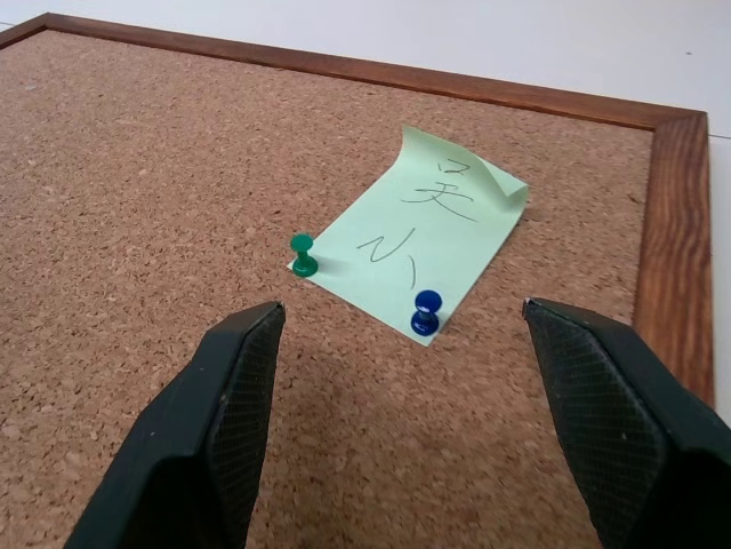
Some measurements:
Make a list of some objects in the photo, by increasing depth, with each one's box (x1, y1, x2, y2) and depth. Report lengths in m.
blue push pin: [411, 289, 442, 336], 0.119 m
green push pin: [290, 233, 319, 277], 0.134 m
green sticky note: [308, 127, 528, 345], 0.147 m
cork board: [0, 31, 653, 548], 0.164 m

